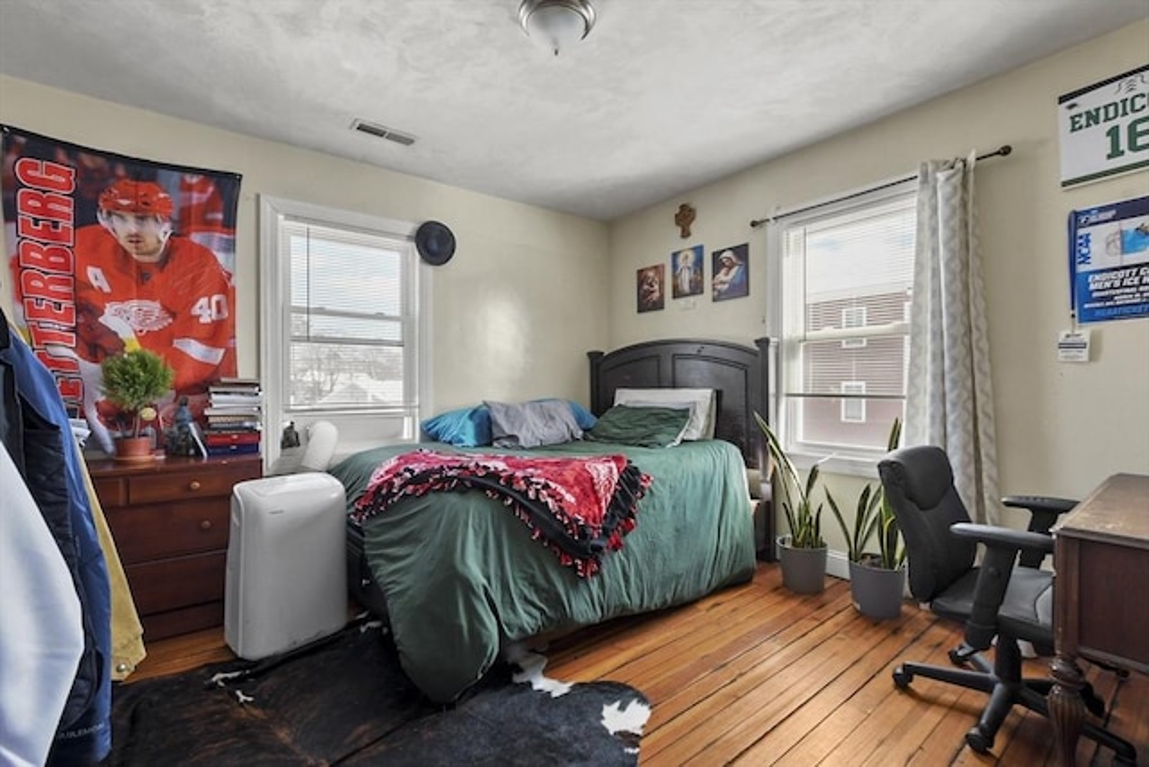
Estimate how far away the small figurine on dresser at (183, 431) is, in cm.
262.8
